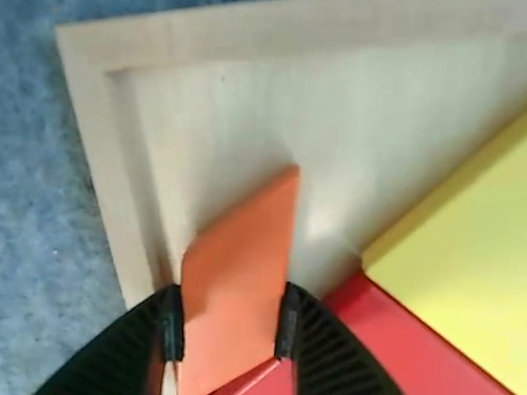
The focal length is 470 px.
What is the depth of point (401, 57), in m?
0.09
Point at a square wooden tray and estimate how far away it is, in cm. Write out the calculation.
Location: (372, 86)
Edge pixels: (92, 172), (508, 119)
Apparent size = sqrt((508 - 92)**2 + (172 - 119)**2) = 419 px
Actual size ~ 8.9 cm
Depth = focal length * actual size / apparent size = 470 * 8.9 / 419 = 10.0 cm
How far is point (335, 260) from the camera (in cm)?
11.6
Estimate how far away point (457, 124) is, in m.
0.10
